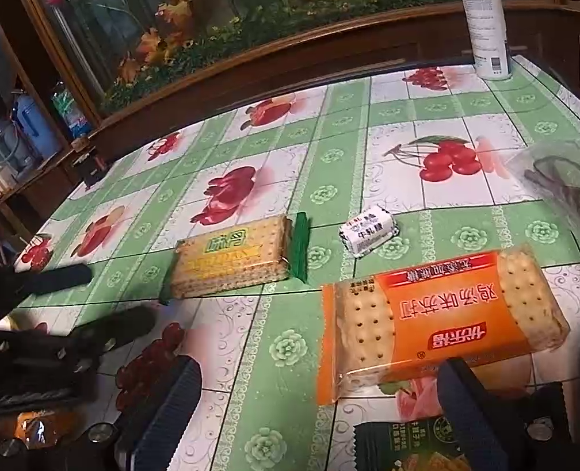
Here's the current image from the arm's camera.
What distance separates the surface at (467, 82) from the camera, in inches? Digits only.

13.9

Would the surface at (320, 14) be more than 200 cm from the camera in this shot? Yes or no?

No.

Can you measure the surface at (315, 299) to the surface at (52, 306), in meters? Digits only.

0.313

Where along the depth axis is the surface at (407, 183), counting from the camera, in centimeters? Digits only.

25.1

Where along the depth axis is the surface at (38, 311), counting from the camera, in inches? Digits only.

13.3

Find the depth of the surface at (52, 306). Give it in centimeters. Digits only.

33.0

